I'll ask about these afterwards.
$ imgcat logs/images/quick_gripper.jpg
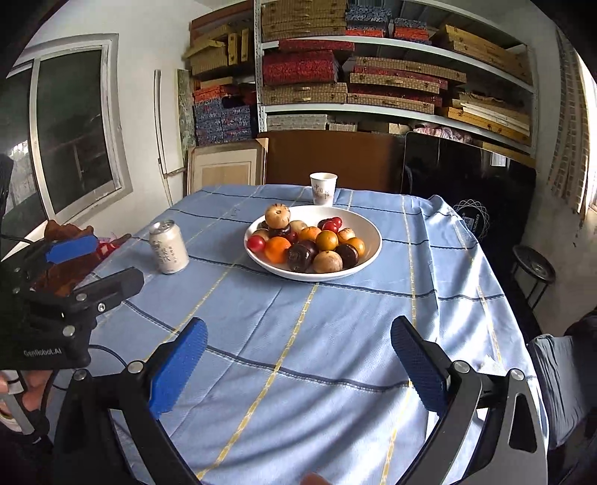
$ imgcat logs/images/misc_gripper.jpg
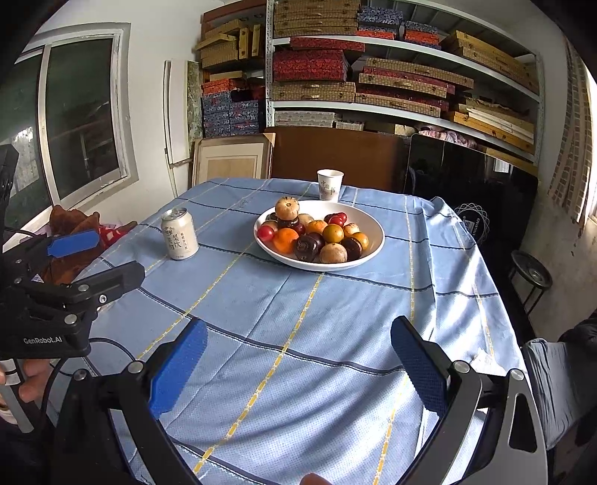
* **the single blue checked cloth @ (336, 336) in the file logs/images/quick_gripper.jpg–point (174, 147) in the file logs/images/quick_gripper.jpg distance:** 69in
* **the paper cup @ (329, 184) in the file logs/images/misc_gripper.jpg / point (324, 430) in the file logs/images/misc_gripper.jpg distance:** 22in
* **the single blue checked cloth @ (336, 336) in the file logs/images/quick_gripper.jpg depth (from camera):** 11in
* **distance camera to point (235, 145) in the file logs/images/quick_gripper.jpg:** 55in
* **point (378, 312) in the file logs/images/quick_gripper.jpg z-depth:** 12in
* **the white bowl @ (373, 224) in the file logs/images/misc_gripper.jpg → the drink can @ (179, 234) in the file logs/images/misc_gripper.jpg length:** 15in
